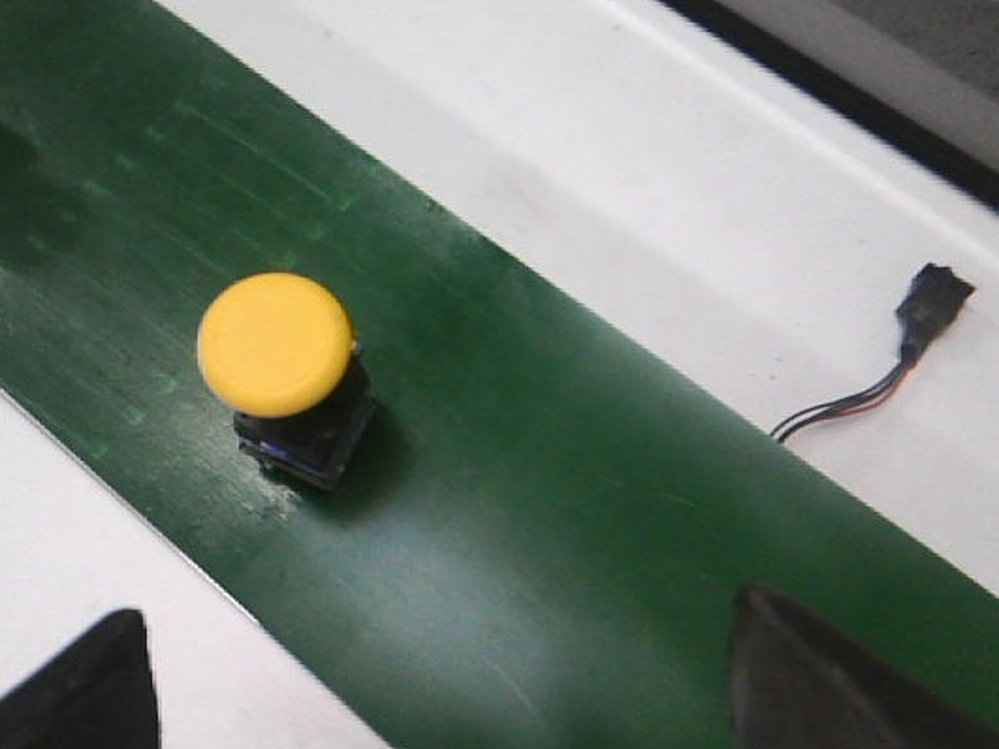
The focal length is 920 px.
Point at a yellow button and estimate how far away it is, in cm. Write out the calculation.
Pixel: (277, 335)
Opposite edges: (198, 345), (352, 345)
Size in pixels = 352 - 198 = 154 px
Actual size ~ 3.8 cm
Depth = focal length * actual size / size in pixels = 920 * 3.8 / 154 = 22.7 cm
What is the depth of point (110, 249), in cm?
32.0
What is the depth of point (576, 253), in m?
0.388
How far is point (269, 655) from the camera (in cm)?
34.2
